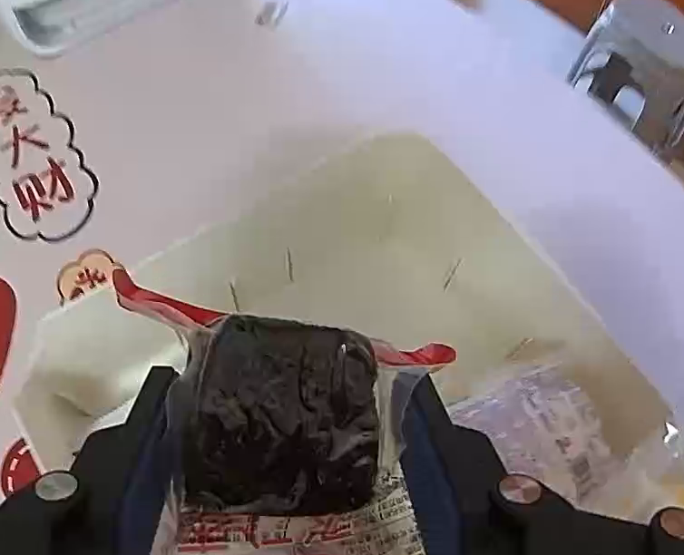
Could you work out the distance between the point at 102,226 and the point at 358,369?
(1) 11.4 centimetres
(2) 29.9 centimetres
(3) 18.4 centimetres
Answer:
(2) 29.9 centimetres
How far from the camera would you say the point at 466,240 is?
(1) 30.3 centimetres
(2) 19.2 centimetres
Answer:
(1) 30.3 centimetres
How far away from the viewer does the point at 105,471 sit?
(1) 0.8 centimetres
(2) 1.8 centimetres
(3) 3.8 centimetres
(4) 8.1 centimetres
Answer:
(4) 8.1 centimetres
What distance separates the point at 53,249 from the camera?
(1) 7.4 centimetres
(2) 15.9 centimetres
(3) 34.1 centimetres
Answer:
(3) 34.1 centimetres
